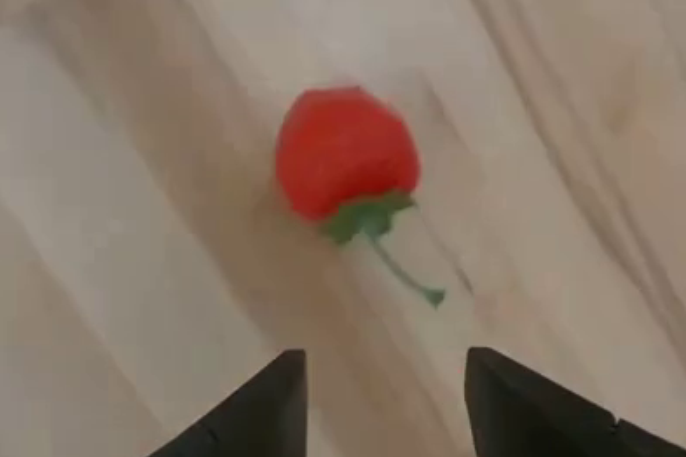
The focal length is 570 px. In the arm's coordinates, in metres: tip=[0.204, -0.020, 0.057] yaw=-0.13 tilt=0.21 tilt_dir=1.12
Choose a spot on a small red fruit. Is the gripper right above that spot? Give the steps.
Small red fruit: pixel (349, 163)
Spot straight below the gripper: (348, 290)
Gap right in the picture ≈ -0.003 m
Gap up in the picture ≈ 0.041 m
Picture right, in the arm's axes = (cos(yaw), sin(yaw)) = (cos(-0.13), sin(-0.13)) = (0.992, -0.130)
Picture up, in the arm's axes = (-sin(yaw), cos(yaw)) = (0.130, 0.992)
Move = gap right * picture right + gap up * picture up = -0.003 * (0.992, -0.130) + 0.041 * (0.130, 0.992) = (0.002, 0.041) m
Goal = tip + move = (0.204, -0.020) + (0.002, 0.041) = (0.206, 0.021) m
Length of the move = sqrt(0.002^2 + 0.041^2) = 0.041 m
Lined up (within 0.02 m)? 0.041 >= 0.02, so no
